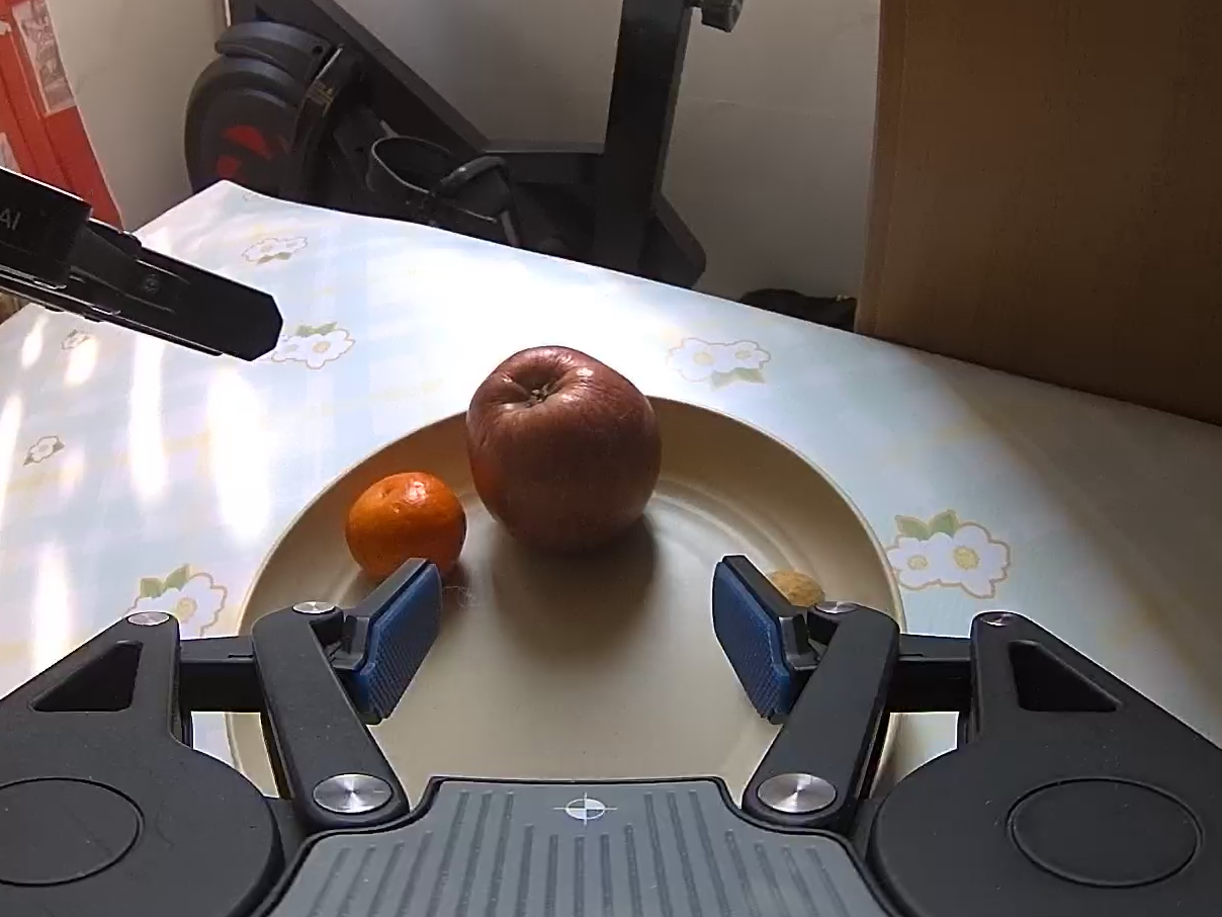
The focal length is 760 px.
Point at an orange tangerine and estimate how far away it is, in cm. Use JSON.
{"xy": [407, 523], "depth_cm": 22.9}
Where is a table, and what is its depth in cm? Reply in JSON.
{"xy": [106, 417], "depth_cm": 34.9}
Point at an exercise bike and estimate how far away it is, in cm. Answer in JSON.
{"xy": [413, 92], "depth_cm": 82.5}
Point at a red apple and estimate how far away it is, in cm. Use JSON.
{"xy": [563, 460], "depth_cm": 21.8}
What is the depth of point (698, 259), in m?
0.852
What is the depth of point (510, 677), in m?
0.217
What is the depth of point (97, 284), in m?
0.148
